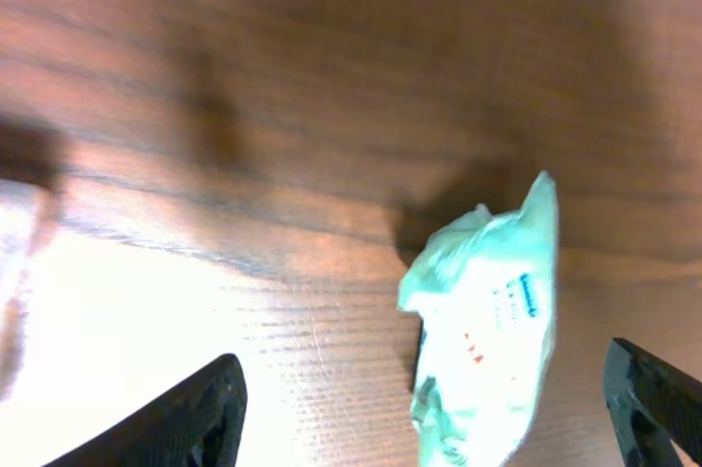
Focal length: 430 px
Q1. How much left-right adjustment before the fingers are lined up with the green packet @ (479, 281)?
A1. 2.3 cm to the right.

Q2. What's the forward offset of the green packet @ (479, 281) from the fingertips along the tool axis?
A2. 5.8 cm.

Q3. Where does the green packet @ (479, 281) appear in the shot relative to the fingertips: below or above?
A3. Above.

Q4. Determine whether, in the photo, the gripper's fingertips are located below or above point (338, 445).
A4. Above.

